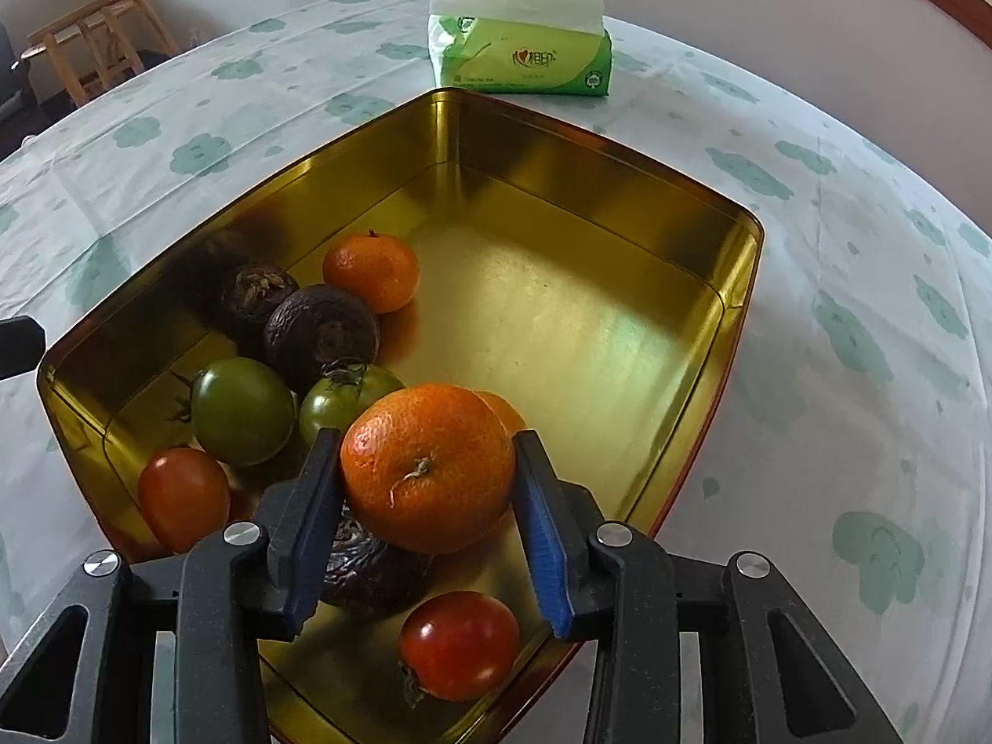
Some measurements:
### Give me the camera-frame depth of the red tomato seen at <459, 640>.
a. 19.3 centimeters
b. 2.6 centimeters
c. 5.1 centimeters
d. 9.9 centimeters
d

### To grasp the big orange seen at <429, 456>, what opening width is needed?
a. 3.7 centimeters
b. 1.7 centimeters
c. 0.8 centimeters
a

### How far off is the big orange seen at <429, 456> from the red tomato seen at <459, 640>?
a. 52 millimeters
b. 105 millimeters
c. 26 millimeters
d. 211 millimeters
a

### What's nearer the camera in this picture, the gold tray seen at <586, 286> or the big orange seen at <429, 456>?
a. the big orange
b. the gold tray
a

